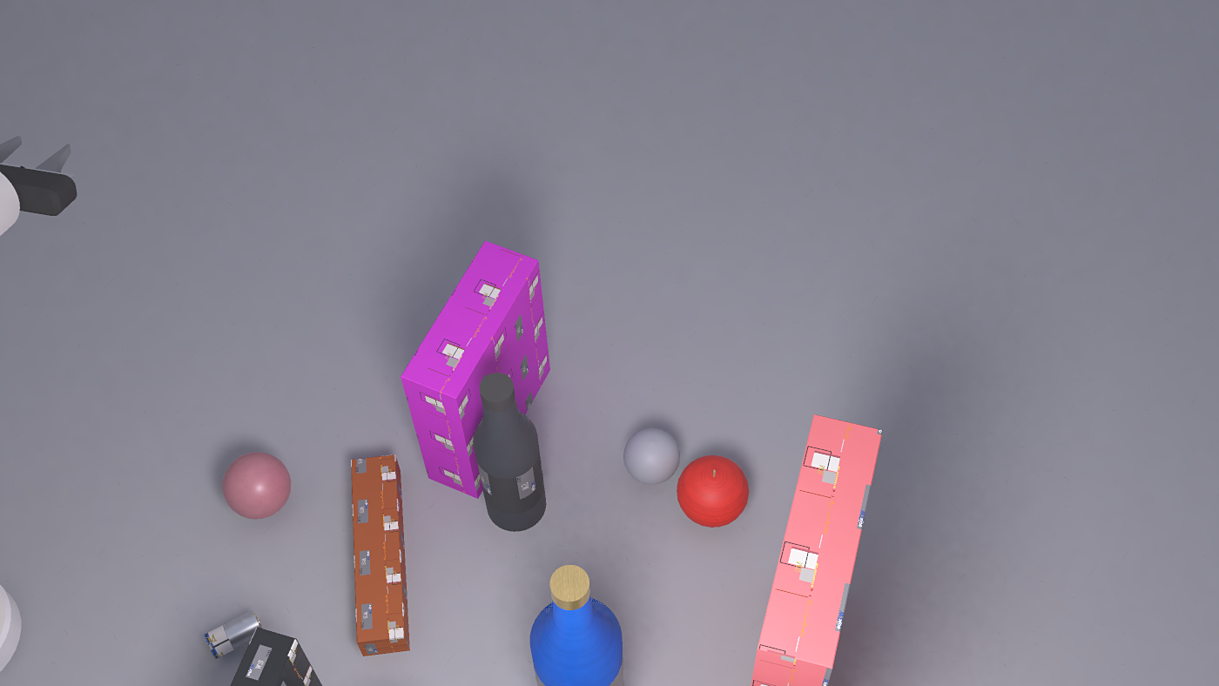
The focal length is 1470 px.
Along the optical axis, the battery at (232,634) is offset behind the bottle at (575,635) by 0.23 m.
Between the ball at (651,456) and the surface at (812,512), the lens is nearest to the surface at (812,512).
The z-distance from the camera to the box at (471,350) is 1.34 m.
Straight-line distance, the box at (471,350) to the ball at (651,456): 0.22 m.
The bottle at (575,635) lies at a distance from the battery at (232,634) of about 0.40 m.
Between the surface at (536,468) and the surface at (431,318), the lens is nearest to the surface at (536,468).
